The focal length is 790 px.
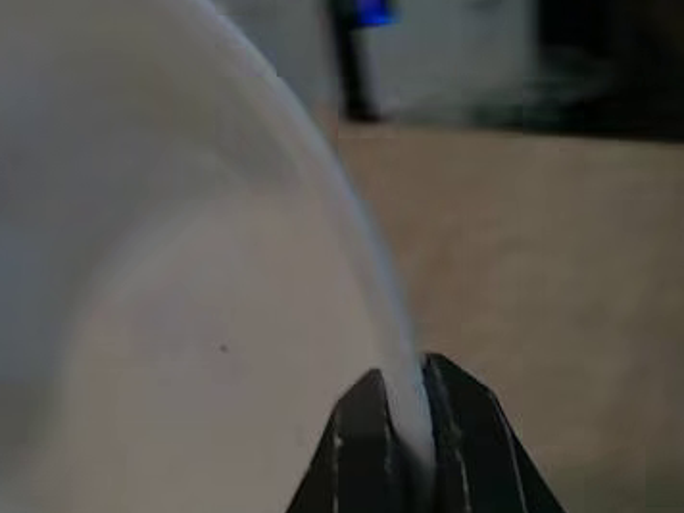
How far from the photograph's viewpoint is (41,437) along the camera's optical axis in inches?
6.09

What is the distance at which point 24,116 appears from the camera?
0.12 meters

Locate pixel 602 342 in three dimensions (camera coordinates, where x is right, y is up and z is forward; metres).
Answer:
(0.113, -0.038, 0.338)

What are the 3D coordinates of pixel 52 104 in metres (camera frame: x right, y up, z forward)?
(-0.045, 0.023, 0.122)

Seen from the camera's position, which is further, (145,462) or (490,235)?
(490,235)

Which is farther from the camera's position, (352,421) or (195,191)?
(195,191)

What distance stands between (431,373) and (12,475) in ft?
0.35

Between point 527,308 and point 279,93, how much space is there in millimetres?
304

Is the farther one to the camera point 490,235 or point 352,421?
point 490,235

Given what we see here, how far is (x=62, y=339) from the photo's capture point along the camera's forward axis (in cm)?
14.8

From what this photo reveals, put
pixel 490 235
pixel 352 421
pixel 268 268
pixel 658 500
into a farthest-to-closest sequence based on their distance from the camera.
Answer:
pixel 490 235 → pixel 658 500 → pixel 268 268 → pixel 352 421

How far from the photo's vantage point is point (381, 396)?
0.279ft

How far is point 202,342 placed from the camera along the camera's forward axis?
0.13 meters

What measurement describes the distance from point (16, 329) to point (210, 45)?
0.09m

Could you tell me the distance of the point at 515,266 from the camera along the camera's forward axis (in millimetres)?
386

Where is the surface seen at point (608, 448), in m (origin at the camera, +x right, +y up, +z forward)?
(0.103, -0.074, 0.299)

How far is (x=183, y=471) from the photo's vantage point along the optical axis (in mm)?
141

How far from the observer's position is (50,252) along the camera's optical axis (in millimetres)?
143

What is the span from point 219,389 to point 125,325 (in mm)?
23

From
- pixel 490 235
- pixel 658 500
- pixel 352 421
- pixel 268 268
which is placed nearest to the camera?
pixel 352 421

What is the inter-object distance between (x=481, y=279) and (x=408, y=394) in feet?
1.01

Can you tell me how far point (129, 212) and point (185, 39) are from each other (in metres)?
0.05

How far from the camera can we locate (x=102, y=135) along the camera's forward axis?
0.406ft
